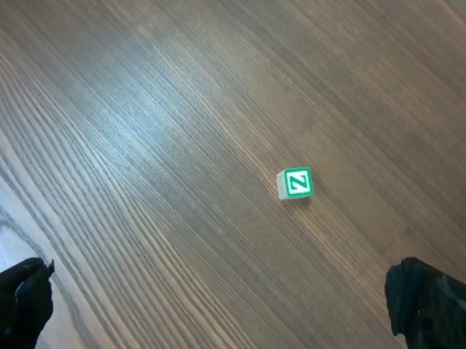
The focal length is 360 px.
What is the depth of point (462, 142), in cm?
45.6
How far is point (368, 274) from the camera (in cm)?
39.8
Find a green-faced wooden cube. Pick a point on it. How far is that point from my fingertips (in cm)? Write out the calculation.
Where the fingertips would meet: at (223, 278), depth ≈ 9.5 cm
Green-faced wooden cube: at (295, 184), depth ≈ 38.2 cm
Ahead = object depth - fingertip depth = 38.2 - 9.5 = 28.7 cm
Right of the fingertips ≈ 7.4 cm
Down from the fingertips ≈ 0.1 cm
Total distance = sqrt(ahead^2 + right^2 + down^2) = sqrt(28.7^2 + 7.4^2 + 0.1^2) = 29.6 cm
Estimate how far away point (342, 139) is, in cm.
43.5
